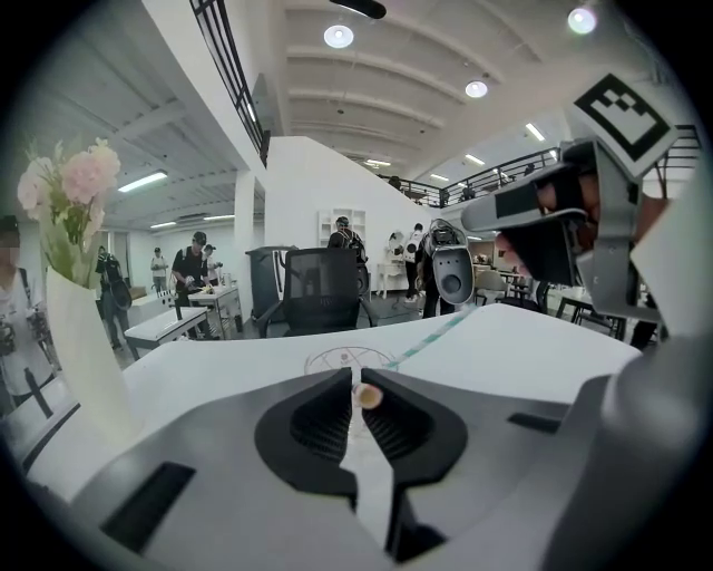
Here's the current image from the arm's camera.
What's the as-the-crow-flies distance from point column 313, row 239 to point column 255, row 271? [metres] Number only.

1.653

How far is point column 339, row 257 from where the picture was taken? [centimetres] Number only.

115.9

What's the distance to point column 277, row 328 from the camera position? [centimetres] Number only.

231.0

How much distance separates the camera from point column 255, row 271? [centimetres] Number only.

214.2

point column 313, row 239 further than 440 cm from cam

No.

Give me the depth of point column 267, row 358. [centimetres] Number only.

32.6

